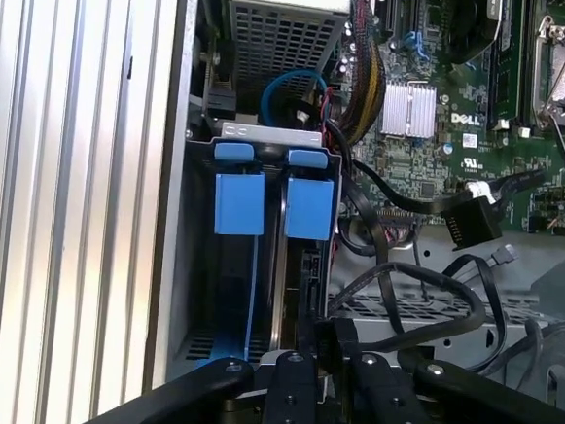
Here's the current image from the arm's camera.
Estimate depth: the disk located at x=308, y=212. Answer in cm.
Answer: 16.9
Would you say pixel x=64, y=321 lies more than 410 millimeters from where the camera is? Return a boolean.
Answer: false
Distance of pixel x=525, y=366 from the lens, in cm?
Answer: 21.4
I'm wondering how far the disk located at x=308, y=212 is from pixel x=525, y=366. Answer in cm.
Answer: 16.2
